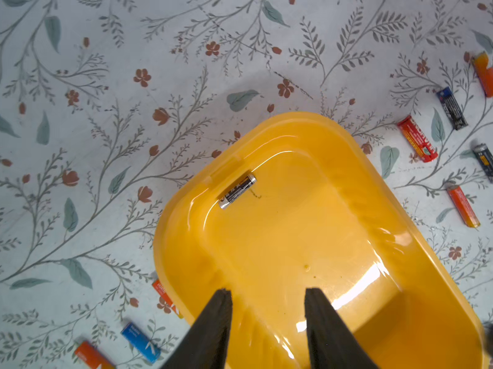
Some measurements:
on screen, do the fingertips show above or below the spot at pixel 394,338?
above
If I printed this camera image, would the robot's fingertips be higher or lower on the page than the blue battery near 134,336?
higher
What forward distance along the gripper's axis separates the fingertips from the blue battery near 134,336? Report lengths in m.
0.054
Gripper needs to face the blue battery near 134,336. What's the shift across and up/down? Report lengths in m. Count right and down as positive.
-0.135, 0.127
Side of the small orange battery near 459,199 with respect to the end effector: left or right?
right
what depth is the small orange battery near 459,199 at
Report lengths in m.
0.206
